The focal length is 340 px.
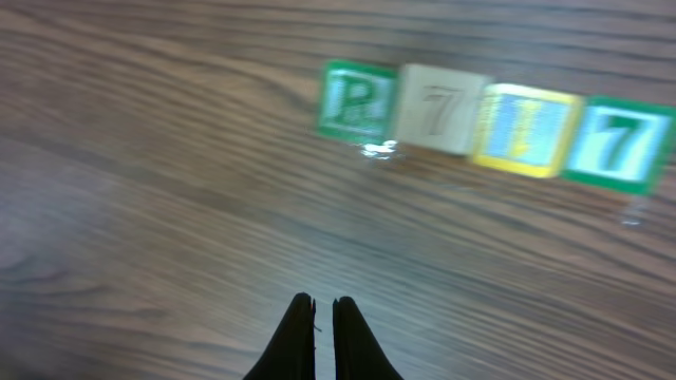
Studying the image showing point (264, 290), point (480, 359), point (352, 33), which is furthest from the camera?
point (264, 290)

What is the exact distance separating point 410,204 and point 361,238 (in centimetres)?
3.1

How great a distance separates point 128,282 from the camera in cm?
22.4

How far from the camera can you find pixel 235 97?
177mm

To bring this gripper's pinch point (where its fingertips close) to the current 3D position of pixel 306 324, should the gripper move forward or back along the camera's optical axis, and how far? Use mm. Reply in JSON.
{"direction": "back", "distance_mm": 20}

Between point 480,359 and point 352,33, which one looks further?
point 480,359

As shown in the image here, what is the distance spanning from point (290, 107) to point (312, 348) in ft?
0.417

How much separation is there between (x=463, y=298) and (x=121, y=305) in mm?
219

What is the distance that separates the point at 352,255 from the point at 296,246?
0.103 feet

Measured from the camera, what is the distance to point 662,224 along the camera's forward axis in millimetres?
143

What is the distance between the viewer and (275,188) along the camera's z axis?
18.3 cm

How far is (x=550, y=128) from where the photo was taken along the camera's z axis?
0.389 ft

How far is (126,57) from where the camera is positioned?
0.186m

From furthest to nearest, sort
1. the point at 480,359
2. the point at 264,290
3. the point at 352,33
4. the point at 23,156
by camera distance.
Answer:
the point at 23,156, the point at 264,290, the point at 480,359, the point at 352,33

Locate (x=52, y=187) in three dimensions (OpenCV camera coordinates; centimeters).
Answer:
(-18.4, -0.1, 22.1)

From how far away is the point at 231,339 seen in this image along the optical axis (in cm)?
21.4

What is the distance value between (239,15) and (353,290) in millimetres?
152

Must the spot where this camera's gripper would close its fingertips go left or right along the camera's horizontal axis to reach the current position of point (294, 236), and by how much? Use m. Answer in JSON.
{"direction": "left", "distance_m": 0.022}

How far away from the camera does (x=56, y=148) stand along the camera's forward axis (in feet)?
0.697

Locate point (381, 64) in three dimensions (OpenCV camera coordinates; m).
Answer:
(0.021, -0.056, 0.156)

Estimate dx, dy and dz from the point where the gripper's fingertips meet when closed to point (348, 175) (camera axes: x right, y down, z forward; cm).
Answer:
(0.7, -4.1, 7.7)

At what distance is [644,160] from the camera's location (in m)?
0.114

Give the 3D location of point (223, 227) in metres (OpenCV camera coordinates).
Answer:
(-0.064, 0.022, 0.196)

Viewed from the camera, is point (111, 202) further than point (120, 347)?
No

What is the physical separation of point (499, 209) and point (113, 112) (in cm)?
21.4

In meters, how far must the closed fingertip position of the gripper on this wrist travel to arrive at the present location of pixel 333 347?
0.022
